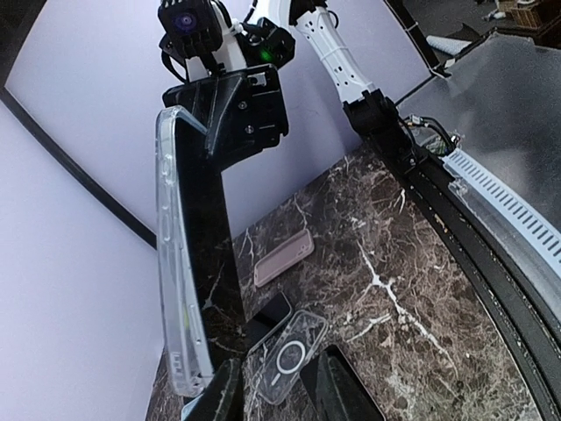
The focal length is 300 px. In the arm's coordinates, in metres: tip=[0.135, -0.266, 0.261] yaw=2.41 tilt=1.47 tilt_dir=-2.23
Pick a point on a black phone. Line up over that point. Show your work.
Black phone: at (269, 319)
Where the gripper would land: below the image
Offset right in the image ≈ -0.221 m
Offset up in the image ≈ 0.287 m
Image right, in the arm's axes = (cos(yaw), sin(yaw)) = (cos(2.41), sin(2.41)) = (-0.744, 0.668)
Image up, in the arm's axes = (-sin(yaw), cos(yaw)) = (-0.668, -0.744)
Move = offset right × image right + offset up × image up = -0.221 × (-0.744, 0.668) + 0.287 × (-0.668, -0.744) = (-0.027, -0.361) m
Target = tip + move = (0.135, -0.266) + (-0.027, -0.361) = (0.108, -0.627) m
Length of the move = √((-0.027)² + (-0.361)²) = 0.362 m
Lined up to begin with (within 0.02 m)? 0.362 ≥ 0.02, so no
